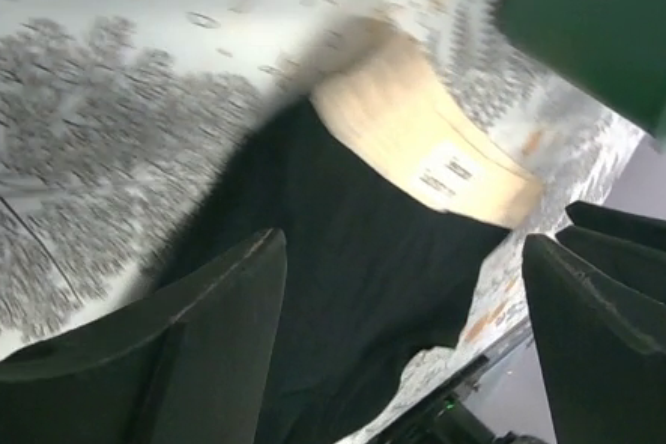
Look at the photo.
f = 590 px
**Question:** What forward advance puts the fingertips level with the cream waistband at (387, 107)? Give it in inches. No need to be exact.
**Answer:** 3 in.

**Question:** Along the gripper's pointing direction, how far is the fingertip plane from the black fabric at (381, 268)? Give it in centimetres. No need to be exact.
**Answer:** Close to 6 cm.

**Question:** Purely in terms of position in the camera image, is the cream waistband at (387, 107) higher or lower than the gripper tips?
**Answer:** The cream waistband at (387, 107) is higher in the camera image.

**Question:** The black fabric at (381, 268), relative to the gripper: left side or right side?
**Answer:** Left, no doubt.

